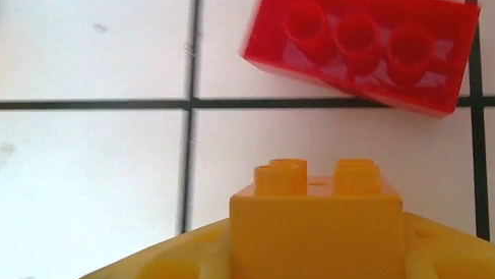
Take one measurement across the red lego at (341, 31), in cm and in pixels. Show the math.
True span ≈ 6.3 cm
Opposite edges: (257, 11), (467, 62)
Span in the image = √((467 − 257)² + (62 − 11)²) = 216 px
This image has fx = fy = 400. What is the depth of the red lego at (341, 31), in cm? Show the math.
Depth = focal length × true span ÷ span in the image = 400 × 6.3 ÷ 216 = 11.7 cm
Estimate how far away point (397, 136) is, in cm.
13.2
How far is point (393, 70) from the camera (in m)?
0.11
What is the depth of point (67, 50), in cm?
16.3
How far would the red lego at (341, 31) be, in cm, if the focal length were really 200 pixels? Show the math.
Depth = focal length × true span ÷ span in the image = 200 × 6.3 ÷ 216 = 5.8 cm
